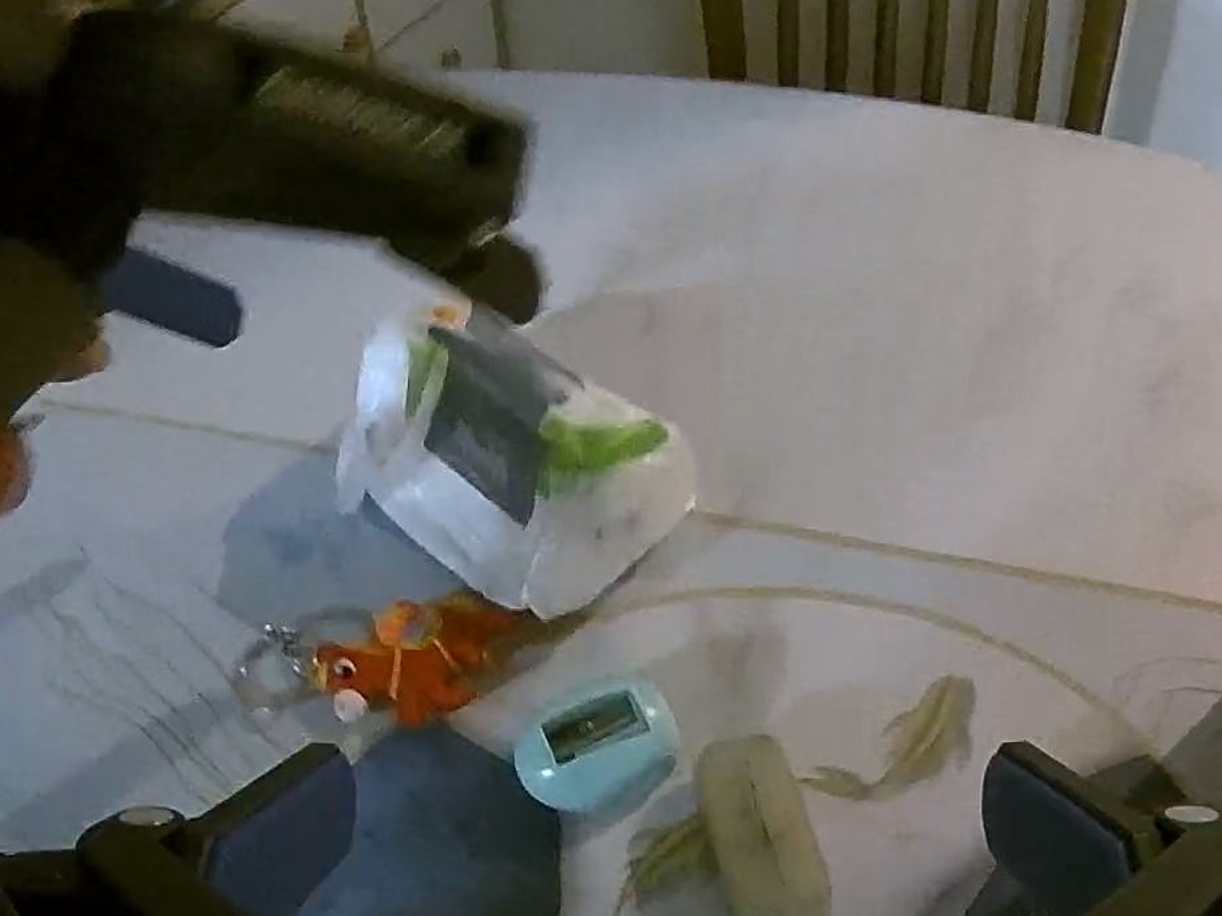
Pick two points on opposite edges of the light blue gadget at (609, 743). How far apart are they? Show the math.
Real span ≈ 3.9 cm
Opposite edges: (533, 800), (664, 703)
Span in pixels = sqrt((664 - 533)^2 + (800 - 703)^2) = 163 px
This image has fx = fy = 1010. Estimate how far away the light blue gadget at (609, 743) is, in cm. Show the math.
Depth = focal length * real span / span in pixels = 1010 * 3.9 / 163 = 24.2 cm
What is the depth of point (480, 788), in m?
0.24
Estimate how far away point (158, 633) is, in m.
0.28
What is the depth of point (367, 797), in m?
0.24
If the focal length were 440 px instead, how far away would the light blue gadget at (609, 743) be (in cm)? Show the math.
Depth = focal length * real span / span in pixels = 440 * 3.9 / 163 = 10.5 cm
